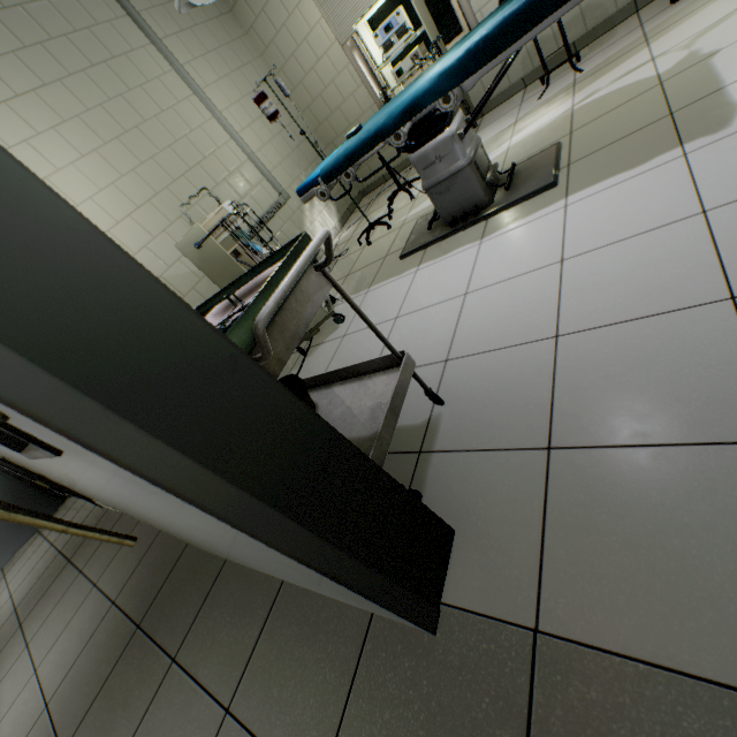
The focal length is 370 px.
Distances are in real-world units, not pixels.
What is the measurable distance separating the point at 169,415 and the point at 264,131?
16.2 ft

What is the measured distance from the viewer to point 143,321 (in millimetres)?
626

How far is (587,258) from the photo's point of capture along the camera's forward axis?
163 centimetres

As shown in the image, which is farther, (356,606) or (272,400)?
(356,606)

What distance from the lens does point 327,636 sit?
1.22 meters

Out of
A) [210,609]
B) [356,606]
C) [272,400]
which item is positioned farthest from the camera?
[210,609]

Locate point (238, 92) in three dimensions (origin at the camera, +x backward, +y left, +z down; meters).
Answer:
(-4.30, 1.51, -3.22)

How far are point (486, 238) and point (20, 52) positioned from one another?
12.5 ft

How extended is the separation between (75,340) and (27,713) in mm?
2902

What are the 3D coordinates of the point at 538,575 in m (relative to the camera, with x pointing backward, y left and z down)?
(-0.96, -0.44, 0.54)

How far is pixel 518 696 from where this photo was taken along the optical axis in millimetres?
832

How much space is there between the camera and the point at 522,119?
3.41m

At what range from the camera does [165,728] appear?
1396mm

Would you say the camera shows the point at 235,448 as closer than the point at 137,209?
Yes

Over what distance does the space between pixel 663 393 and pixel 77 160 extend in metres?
4.13

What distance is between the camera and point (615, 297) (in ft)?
4.57

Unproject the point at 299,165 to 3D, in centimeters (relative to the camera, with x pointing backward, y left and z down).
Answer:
(-482, 90, -266)

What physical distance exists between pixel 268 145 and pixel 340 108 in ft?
3.74

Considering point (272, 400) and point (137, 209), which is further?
point (137, 209)

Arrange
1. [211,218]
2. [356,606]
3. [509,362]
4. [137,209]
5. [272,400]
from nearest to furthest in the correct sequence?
[272,400], [356,606], [509,362], [211,218], [137,209]

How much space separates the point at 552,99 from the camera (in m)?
3.25

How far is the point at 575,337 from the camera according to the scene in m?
1.39

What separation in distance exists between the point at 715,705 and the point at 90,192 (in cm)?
425
